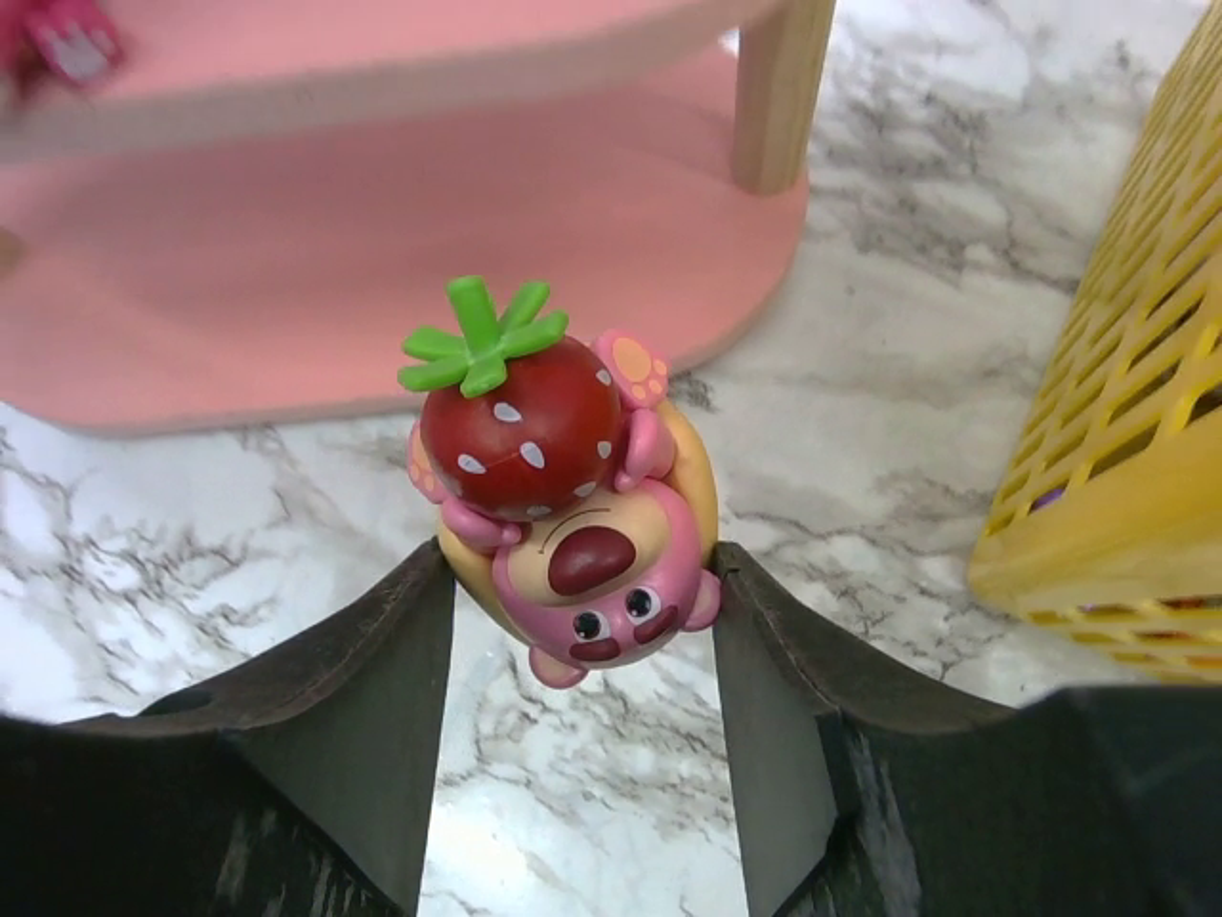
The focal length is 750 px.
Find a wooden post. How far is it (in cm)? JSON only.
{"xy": [783, 46], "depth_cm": 24.8}
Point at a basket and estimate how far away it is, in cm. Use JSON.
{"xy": [1100, 543], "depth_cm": 16.6}
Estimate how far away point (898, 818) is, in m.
0.054
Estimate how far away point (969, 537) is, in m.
0.298
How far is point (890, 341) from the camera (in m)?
0.323
